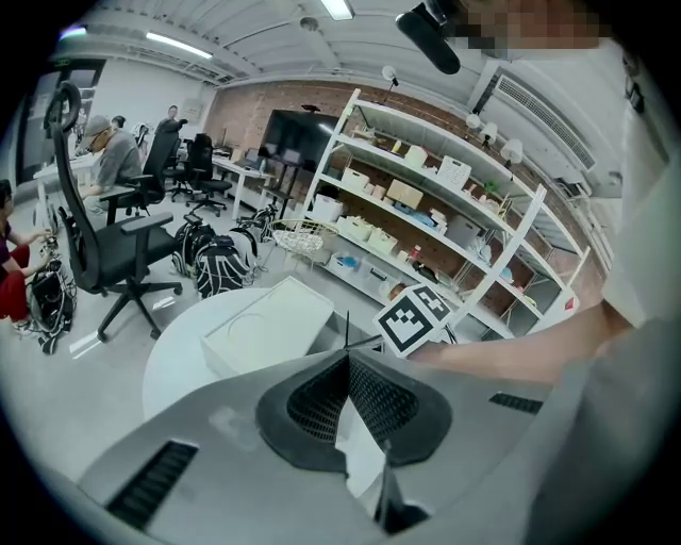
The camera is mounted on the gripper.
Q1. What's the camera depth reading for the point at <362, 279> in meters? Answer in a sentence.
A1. I'd estimate 1.61 m.

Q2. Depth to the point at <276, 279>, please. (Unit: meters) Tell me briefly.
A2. 1.45 m, roughly.

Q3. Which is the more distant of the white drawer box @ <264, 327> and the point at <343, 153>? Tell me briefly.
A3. The point at <343, 153>, by depth.

